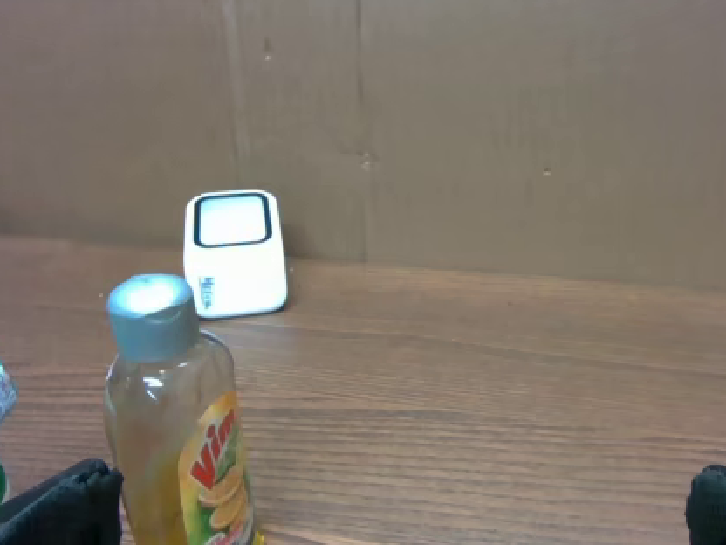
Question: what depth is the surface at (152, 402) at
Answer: 0.229 meters

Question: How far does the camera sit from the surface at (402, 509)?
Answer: 0.324 meters

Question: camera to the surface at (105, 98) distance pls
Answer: 0.676 meters

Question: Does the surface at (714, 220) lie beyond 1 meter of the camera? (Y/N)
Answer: N

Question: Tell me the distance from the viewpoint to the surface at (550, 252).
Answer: 0.599 meters

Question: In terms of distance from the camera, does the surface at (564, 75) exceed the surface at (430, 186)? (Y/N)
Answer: N

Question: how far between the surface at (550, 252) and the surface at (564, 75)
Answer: 0.181 meters

